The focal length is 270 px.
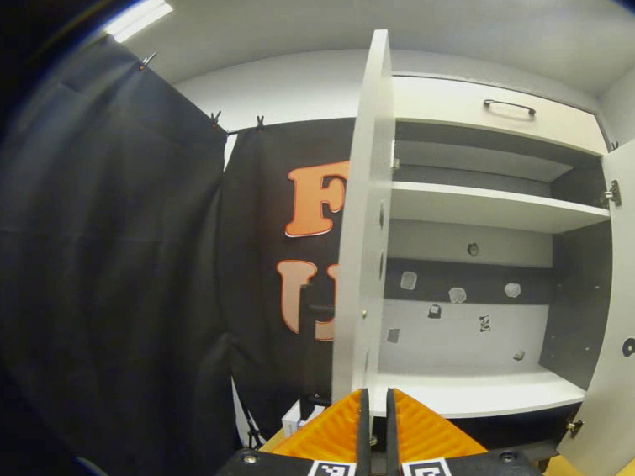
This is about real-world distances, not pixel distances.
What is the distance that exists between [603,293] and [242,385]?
124.8cm

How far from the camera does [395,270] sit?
0.633 m

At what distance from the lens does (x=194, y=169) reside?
3.084 feet

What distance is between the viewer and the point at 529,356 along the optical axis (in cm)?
48.2

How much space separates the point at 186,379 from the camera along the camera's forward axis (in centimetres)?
78.4

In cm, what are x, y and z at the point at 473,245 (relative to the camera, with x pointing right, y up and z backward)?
(38.0, -1.4, -58.2)

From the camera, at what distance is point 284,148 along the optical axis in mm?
1062

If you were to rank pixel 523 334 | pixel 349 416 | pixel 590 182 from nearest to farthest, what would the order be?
pixel 349 416 < pixel 590 182 < pixel 523 334

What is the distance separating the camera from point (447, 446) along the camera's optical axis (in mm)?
61

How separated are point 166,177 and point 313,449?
94.7cm

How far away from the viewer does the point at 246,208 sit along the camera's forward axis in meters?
1.051

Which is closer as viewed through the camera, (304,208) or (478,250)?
(478,250)

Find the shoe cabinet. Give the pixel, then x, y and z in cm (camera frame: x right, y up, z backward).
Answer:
(490, 207), at (29.9, 6.9, -40.0)

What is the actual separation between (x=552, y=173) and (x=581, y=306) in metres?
0.378

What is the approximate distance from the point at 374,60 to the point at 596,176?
0.527m

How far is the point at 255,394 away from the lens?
0.932 m

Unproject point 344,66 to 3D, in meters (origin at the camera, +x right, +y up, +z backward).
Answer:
(0.070, 1.017, -1.131)

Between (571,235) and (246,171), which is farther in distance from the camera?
(246,171)
